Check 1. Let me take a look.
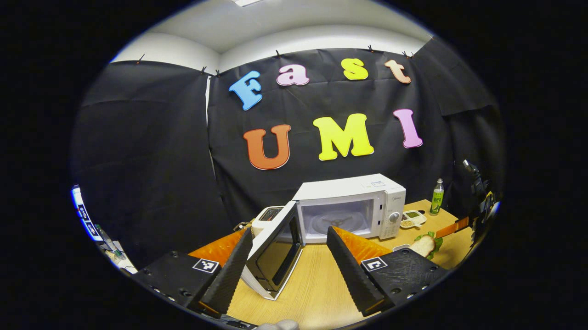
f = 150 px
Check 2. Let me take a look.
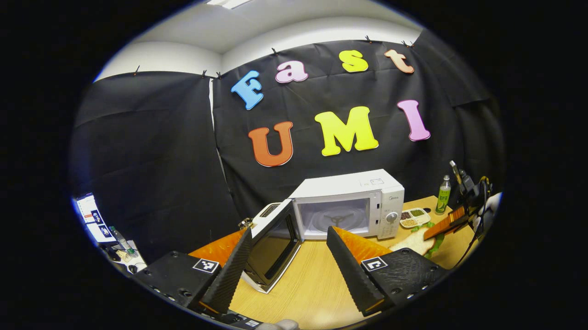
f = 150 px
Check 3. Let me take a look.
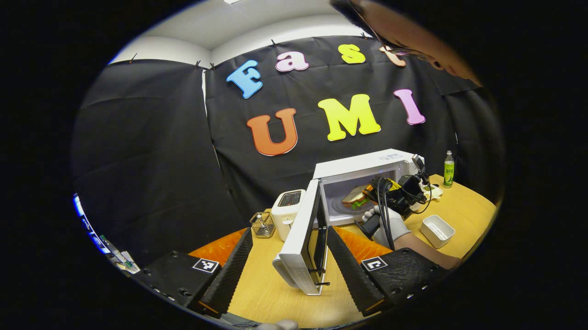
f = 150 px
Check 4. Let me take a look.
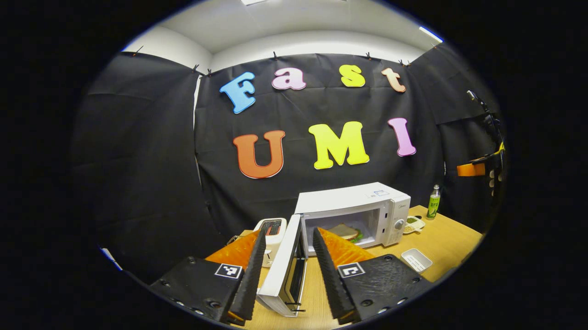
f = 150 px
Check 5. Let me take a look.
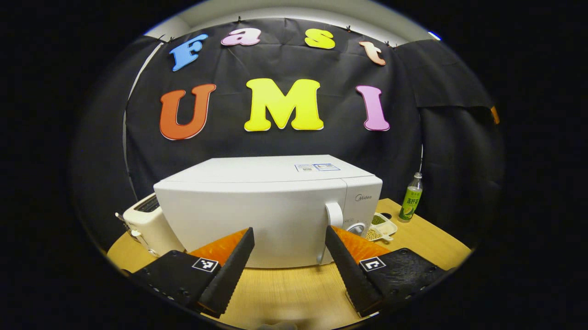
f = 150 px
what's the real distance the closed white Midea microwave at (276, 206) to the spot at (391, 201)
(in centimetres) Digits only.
65.1
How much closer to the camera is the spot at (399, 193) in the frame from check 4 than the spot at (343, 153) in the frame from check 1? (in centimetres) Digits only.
43.6
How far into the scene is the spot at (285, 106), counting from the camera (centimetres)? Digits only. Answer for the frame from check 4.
86.6
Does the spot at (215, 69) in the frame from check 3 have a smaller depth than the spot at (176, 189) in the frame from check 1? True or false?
false
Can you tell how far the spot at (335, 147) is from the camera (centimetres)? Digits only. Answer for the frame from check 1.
87.9
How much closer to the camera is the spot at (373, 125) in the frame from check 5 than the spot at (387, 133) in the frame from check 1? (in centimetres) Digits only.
11.9
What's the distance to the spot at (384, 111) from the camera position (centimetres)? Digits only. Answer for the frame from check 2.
73.8
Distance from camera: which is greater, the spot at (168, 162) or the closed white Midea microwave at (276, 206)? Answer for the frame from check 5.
spot at (168, 162)
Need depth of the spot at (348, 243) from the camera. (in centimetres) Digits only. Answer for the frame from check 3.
10.2
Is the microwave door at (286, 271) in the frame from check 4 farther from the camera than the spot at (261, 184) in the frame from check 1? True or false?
false
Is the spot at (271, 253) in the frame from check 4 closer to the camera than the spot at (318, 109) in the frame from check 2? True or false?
true
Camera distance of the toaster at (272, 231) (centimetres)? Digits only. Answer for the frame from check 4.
48.6
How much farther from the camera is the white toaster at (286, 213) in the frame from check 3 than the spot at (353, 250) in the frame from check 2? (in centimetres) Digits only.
38.4
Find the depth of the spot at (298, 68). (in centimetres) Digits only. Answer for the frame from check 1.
85.9
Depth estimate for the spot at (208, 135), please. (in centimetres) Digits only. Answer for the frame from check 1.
92.8
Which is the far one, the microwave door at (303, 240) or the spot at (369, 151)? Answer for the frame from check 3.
spot at (369, 151)
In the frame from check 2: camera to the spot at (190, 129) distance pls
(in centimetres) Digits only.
82.3
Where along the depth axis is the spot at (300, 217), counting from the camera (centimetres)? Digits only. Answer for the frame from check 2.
54.5
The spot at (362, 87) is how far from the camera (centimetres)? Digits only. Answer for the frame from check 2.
75.1
